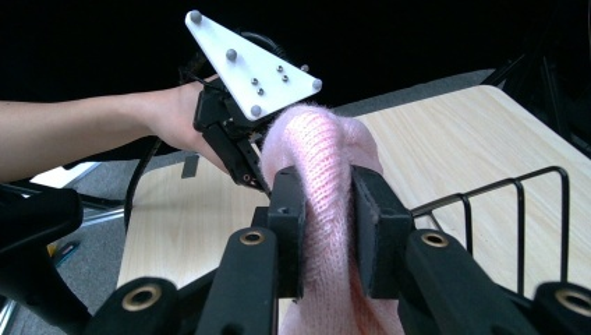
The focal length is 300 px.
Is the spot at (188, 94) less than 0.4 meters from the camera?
yes
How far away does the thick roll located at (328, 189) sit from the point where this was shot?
~0.09 meters
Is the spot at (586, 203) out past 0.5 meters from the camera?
no
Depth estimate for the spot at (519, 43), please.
~1.26 meters
